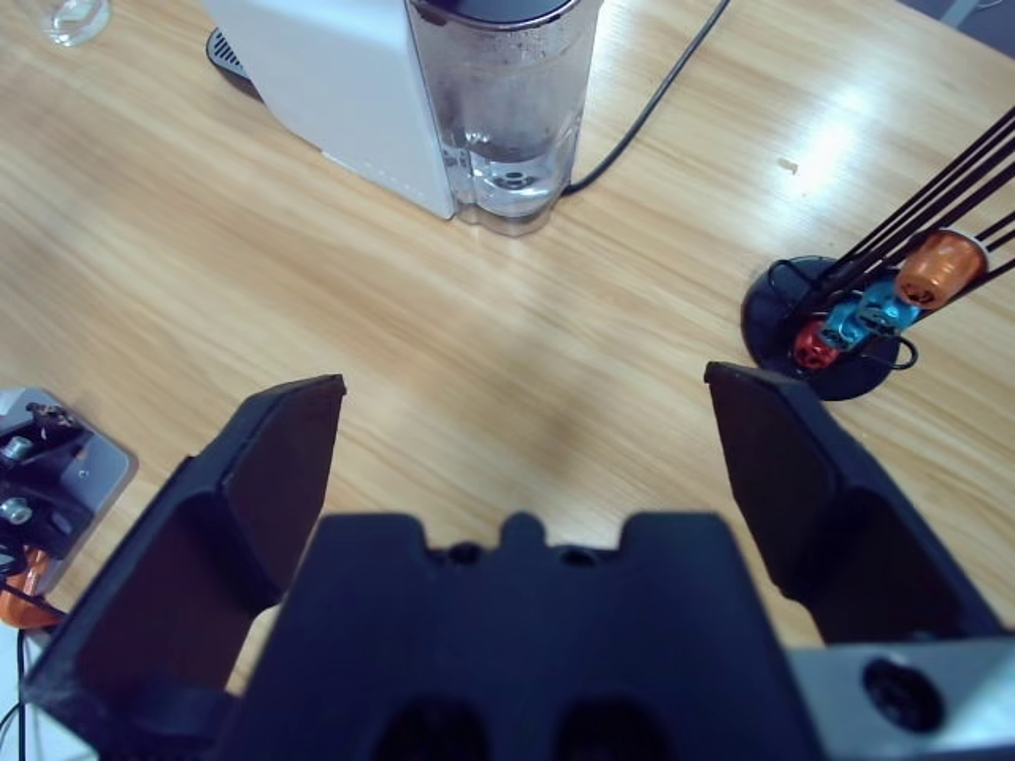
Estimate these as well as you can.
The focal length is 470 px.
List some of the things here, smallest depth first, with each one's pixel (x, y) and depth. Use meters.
orange coffee capsule: [947, 260]; 0.210 m
blue coffee capsule: [879, 309]; 0.245 m
white coffee machine: [471, 110]; 0.259 m
blue coffee capsule: [841, 330]; 0.273 m
orange coffee capsule: [16, 612]; 0.283 m

